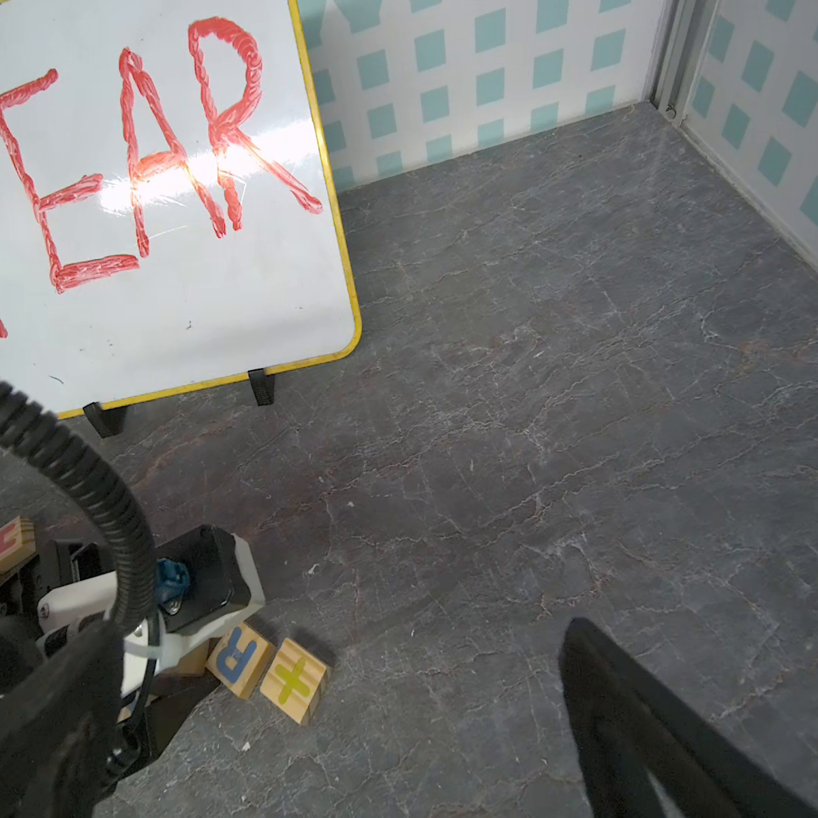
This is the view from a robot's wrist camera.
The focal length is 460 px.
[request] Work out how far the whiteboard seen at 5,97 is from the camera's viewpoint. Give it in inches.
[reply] around 13.0 inches
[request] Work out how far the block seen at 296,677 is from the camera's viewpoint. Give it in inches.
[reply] around 10.2 inches
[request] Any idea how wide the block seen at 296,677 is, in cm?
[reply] around 3.2 centimeters
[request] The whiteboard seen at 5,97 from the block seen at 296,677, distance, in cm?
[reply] around 41.8 centimeters
